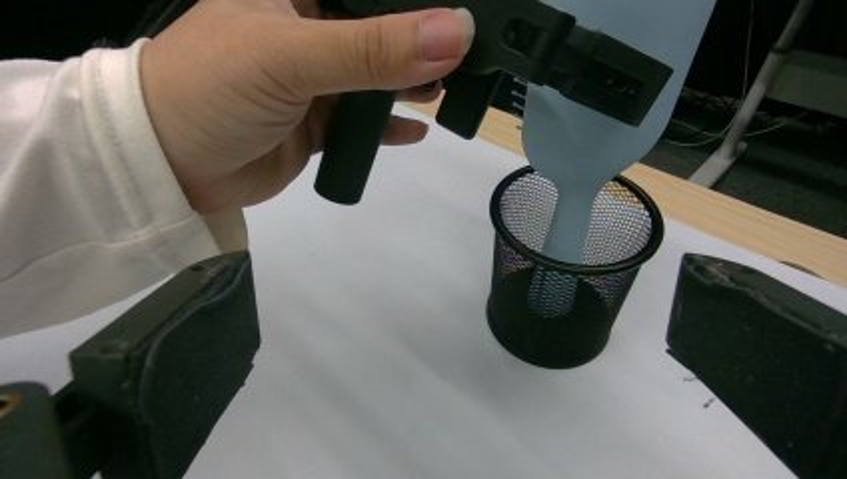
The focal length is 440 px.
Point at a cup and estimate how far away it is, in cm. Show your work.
Location: (554, 298)
Edge pixels: (494, 262), (635, 277)
Span in the image = sqrt((635 - 494)^2 + (277 - 262)^2) = 142 px
Real span ≈ 7.3 cm
Depth = focal length * real span / span in the image = 440 * 7.3 / 142 = 22.6 cm
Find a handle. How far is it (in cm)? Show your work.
Location: (362, 110)
Edge pixels: (328, 134), (375, 151)
Span in the image = sqrt((375 - 328)^2 + (151 - 134)^2) = 50 px
Real span ≈ 2.4 cm
Depth = focal length * real span / span in the image = 440 * 2.4 / 50 = 21.1 cm
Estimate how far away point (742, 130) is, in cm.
139.0
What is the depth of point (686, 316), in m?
0.085
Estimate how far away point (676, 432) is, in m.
0.242
